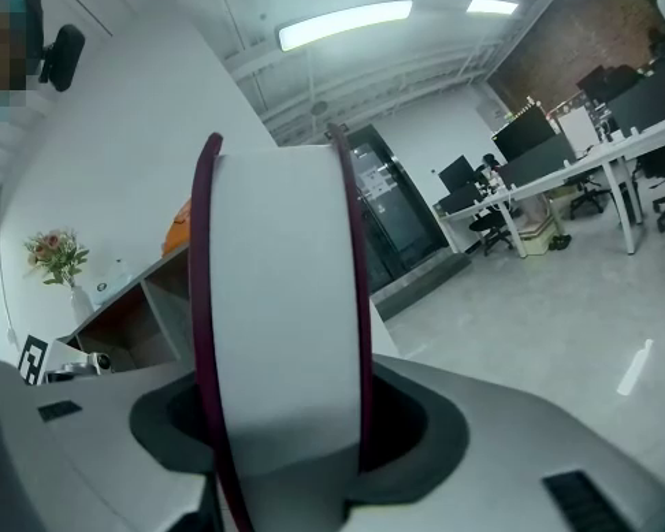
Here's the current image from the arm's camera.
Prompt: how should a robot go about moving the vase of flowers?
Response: grip the vase gently around its body and keep it upright so it doesn't tip or crush the blooms.

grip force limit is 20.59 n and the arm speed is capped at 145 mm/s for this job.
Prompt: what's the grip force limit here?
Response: 20.59 n

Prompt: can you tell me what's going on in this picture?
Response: a gripper camera looks out over a tilted view of an office, with a thick white and maroon item up close, flowers in a vase on a shelf, and desks with monitors in the background.

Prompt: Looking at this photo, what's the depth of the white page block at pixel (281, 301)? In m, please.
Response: I'd say 0.06 m.

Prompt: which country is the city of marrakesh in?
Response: marrakesh is in morocco.

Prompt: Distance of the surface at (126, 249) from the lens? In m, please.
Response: Estimated at 0.39 m.

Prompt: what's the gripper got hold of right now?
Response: a thick white thing with dark maroon sides

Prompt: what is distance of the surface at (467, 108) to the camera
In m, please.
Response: 2.96 m from the camera.

